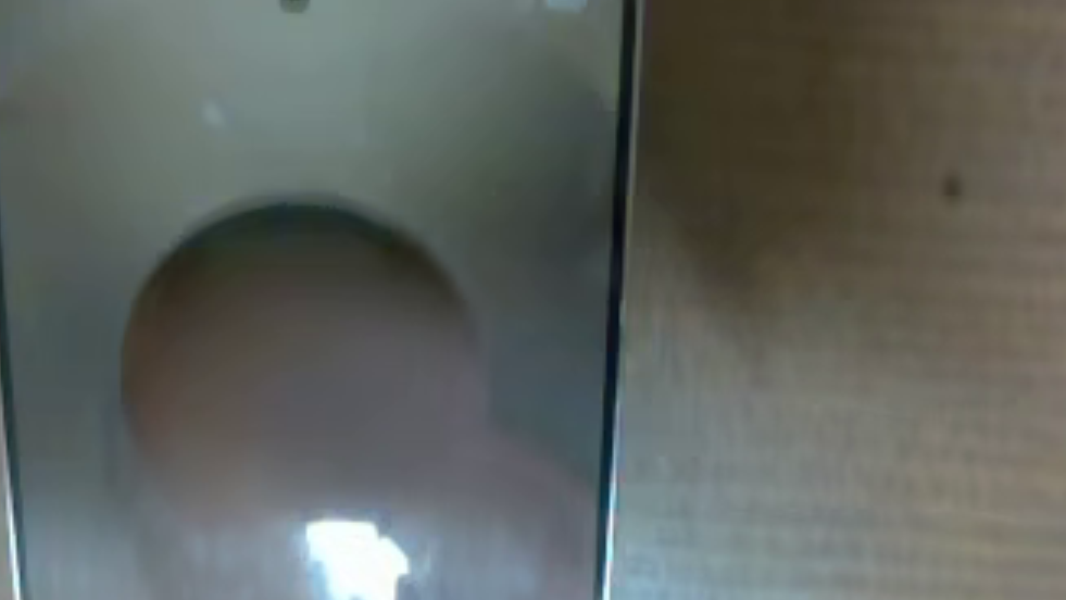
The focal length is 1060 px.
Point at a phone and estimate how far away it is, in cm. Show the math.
Position in the image: (308, 119)
Edge pixels: (4, 445), (614, 445)
Apparent span = 614 - 4 = 610 px
Physical span ≈ 7.7 cm
Depth = focal length * physical span / apparent span = 1060 * 7.7 / 610 = 13.4 cm
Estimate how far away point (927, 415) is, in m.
0.138
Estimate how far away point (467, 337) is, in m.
0.130
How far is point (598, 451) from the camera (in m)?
0.133
